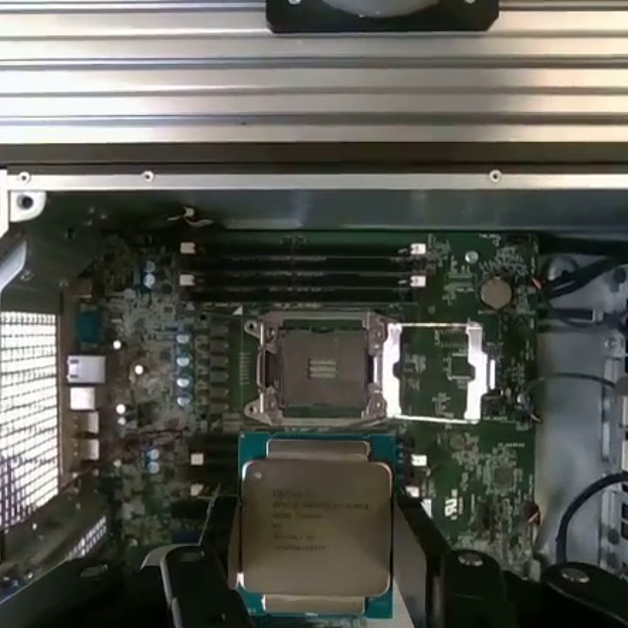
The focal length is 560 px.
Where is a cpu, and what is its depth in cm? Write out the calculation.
Position in the image: (315, 528)
Opposite edges: (312, 613), (318, 436)
Size in pixels = sqrt((318 - 312)**2 + (613 - 436)**2) = 177 px
Physical size ~ 5.0 cm
Distance from the camera = focal length * physical size / size in pixels = 560 * 5.0 / 177 = 15.8 cm
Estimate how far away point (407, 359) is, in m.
0.373
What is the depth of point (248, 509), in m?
0.160
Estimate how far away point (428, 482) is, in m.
0.376
